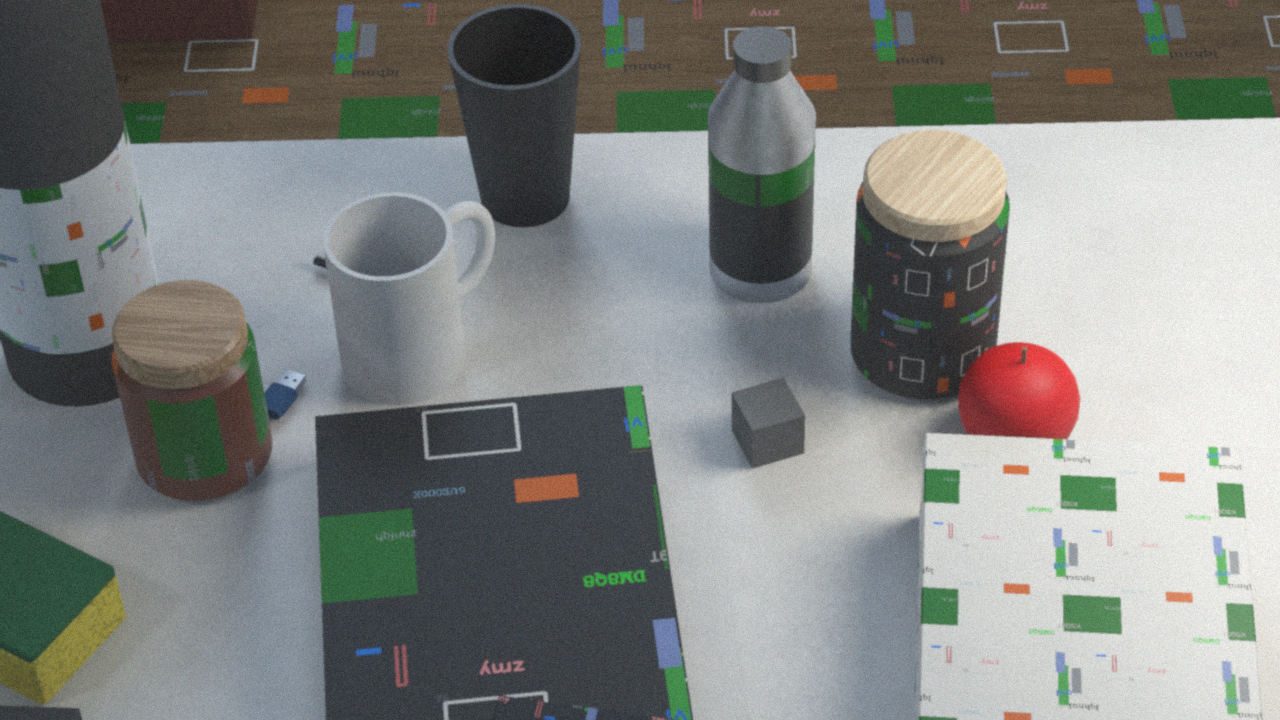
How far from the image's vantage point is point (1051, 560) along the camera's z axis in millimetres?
1302

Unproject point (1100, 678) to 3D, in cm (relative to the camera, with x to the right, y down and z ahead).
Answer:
(20.8, 14.4, 125.3)

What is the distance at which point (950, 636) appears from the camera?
1272 millimetres

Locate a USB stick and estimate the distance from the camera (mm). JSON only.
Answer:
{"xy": [283, 393], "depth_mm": 1467}

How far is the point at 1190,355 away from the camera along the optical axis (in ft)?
4.86

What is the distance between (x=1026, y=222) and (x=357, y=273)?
15.37 inches

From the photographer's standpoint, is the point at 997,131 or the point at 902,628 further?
the point at 997,131

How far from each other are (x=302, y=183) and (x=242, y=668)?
35.1cm

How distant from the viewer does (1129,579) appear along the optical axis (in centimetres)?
129.3

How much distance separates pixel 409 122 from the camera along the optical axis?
8.630ft

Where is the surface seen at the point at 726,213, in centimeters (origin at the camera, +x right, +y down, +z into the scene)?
(4.6, -7.8, 147.8)

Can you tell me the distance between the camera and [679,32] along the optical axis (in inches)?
106.86

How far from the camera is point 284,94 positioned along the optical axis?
2.66m

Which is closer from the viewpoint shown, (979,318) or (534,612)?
(534,612)

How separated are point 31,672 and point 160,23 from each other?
1.48m

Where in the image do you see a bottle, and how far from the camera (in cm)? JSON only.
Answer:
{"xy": [761, 173], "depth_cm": 144.8}

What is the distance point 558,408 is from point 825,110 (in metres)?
1.25

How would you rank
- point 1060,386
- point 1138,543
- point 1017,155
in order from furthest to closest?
point 1017,155 → point 1060,386 → point 1138,543

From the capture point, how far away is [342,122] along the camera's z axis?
2633mm
